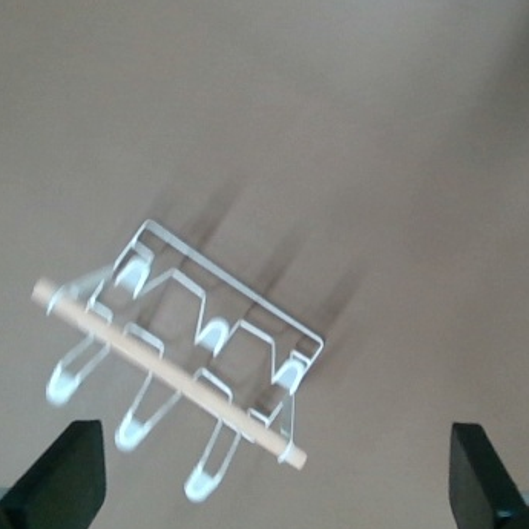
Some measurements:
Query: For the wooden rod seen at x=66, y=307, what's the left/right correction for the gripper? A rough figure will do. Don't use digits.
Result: one hundred eighty millimetres left
